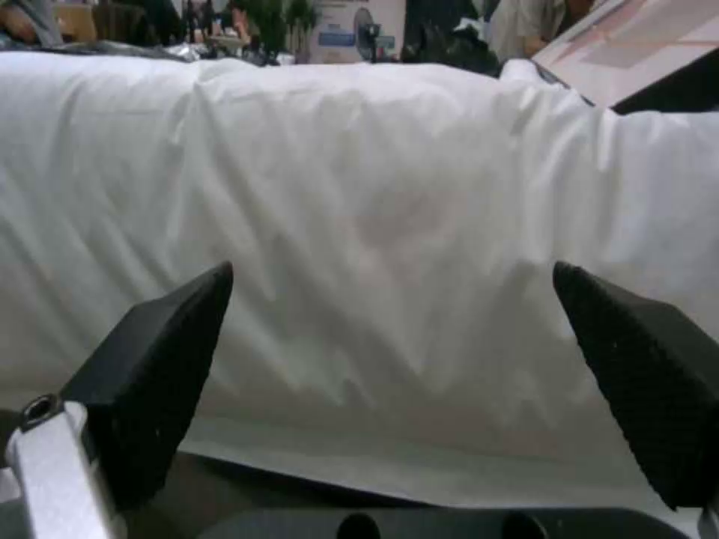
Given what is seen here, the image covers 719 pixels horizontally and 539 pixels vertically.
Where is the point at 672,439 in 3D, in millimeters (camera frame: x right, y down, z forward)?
(65, 27, 77)

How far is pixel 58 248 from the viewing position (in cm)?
33.9

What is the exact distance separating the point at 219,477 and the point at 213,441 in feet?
0.293

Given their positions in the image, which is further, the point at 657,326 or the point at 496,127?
the point at 496,127

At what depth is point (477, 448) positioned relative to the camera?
0.289m

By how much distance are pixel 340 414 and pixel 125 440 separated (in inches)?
10.01

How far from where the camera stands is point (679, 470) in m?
0.075

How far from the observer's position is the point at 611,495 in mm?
277

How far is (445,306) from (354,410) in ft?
0.344

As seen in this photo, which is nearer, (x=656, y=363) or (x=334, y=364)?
(x=656, y=363)

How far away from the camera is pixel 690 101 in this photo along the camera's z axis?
0.936ft

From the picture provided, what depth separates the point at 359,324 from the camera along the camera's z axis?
28.6 cm

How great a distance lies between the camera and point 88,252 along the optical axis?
334 mm

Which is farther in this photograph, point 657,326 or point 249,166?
point 249,166

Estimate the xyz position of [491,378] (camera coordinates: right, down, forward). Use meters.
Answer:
(0.096, 0.060, 0.271)

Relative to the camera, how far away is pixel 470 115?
0.902 ft

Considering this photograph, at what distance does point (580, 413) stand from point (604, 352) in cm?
19.6

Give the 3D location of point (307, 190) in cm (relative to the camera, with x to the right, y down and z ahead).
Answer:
(-4.3, -4.6, 28.4)

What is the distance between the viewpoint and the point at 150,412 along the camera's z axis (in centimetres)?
7.9

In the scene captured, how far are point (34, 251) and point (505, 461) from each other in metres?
0.445

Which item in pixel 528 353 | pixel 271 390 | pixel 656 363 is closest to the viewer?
pixel 656 363

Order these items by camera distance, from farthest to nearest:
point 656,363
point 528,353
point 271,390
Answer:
point 271,390 → point 528,353 → point 656,363

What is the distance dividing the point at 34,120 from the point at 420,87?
1.164 feet
